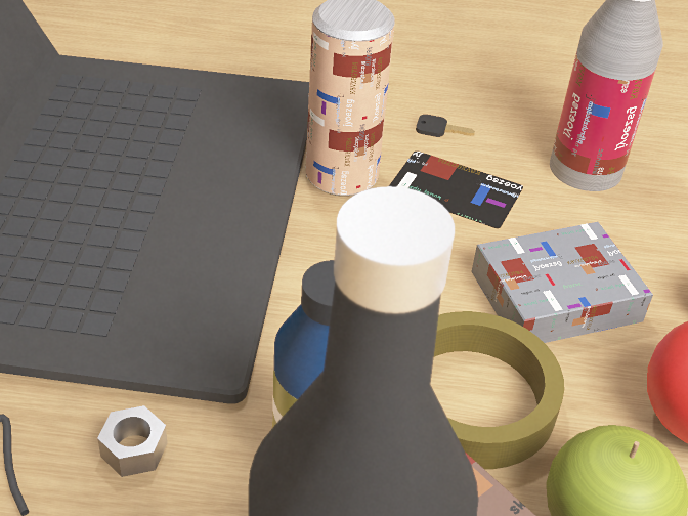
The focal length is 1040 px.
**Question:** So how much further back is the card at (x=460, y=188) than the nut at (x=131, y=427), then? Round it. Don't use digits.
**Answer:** Eighteen centimetres

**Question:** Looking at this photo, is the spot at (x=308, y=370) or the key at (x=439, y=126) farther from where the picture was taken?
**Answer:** The key at (x=439, y=126)

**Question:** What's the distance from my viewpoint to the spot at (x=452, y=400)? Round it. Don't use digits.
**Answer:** Sixty-one centimetres

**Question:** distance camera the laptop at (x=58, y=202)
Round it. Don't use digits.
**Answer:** Seventy centimetres

